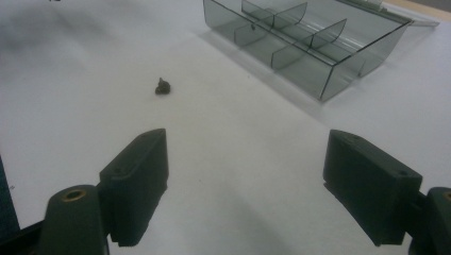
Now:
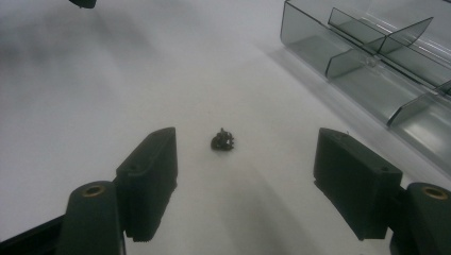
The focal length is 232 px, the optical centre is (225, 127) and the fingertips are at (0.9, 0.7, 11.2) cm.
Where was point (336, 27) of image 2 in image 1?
[248, 14]
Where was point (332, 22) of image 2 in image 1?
[244, 10]
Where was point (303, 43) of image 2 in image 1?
[225, 26]
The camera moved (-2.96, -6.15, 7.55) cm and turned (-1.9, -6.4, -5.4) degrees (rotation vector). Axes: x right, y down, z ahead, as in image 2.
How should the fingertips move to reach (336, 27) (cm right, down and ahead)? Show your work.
Same point in image 1: (248, 14)
Lens distortion: small
Without the rotation = (248, 14) rotated by (1.9, 6.4, 5.4) degrees = (287, 6)
Parallax in x = 287 - 336 = -49 px
Pixels from centre = 287 - 225 = 62 px
Depth = (focal length * move right - pixels from centre * move ahead) / parallax = (232 * (-2.96) - 62 * 7.55) / (-49) = (-686.72 - 468.1) / (-49) = -1154.82 / (-49) = 23.6 cm
Right of the camera: about 11.5 cm
Down from the camera: about -10.4 cm
From the fingertips = (right, down, depth) - fingertips = (11.5, -10.4, 23.6) - (0.9, 0.7, 11.2) = (10.6, -11.1, 12.4) cm
Between the fingers? no
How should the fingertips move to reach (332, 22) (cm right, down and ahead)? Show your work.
Same point in image 1: (244, 10)
Lens distortion: small
Without the rotation = (244, 10) rotated by (1.9, 6.4, 5.4) degrees = (283, 2)
Parallax in x = 283 - 332 = -49 px
Pixels from centre = 283 - 225 = 58 px
Depth = (focal length * move right - pixels from centre * move ahead) / parallax = (232 * (-2.96) - 58 * 7.55) / (-49) = (-686.72 - 437.9) / (-49) = -1124.62 / (-49) = 23.0 cm
Right of the camera = (x - centre x) * depth / focal length = (332 - 225) * 23.0 / 232 = 10.6 cm
Down from the camera = (y - centre y) * depth / focal length = (22 - 127) * 23.0 / 232 = -10.4 cm
From the fingertips = (right, down, depth) - fingertips = (10.6, -10.4, 23.0) - (0.9, 0.7, 11.2) = (9.7, -11.1, 11.8) cm
Between the fingers? no
